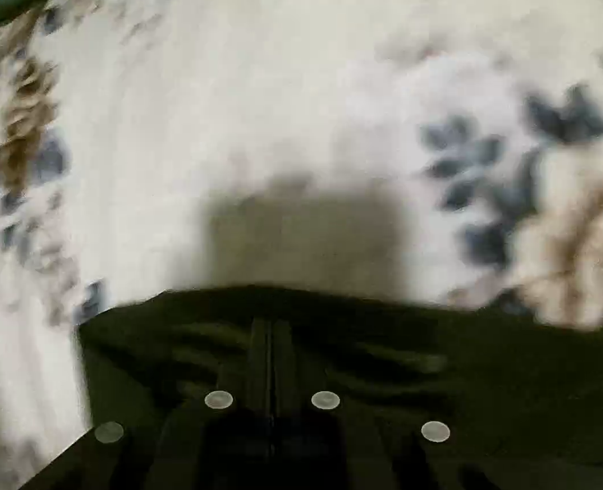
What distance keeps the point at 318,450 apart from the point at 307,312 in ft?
0.145

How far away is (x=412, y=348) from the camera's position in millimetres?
95

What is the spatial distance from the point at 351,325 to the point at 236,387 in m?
0.039

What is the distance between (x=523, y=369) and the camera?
84mm

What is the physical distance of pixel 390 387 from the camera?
96 mm

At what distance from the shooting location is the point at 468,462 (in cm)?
5.7

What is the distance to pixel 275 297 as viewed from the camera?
11.0cm

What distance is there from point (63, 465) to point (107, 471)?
0.033 feet

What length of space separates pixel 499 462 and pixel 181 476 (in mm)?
63

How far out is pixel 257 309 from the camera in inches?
4.41

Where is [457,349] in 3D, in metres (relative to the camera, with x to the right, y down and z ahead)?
(0.045, 0.030, 0.091)

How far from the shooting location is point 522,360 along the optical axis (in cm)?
8.4

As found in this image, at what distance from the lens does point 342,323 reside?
0.102 m

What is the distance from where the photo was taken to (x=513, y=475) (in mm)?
50

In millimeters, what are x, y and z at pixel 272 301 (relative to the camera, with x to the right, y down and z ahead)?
(-9, 18, 111)

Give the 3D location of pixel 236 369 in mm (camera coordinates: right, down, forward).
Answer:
(-17, 33, 88)

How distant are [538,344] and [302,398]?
0.070 m
